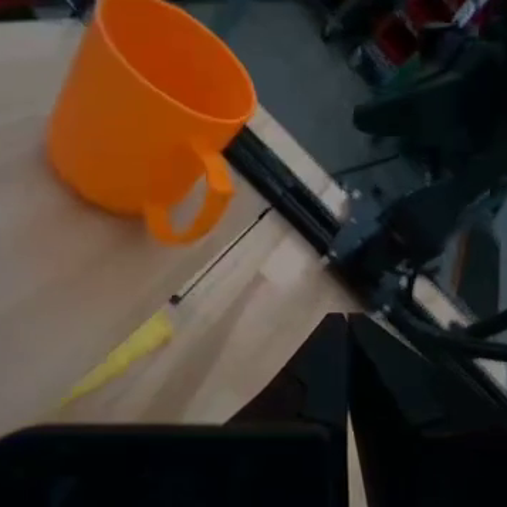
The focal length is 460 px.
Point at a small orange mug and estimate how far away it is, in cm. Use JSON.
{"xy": [158, 101], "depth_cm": 19.8}
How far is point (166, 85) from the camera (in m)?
0.267
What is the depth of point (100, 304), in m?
0.225
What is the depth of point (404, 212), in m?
0.584
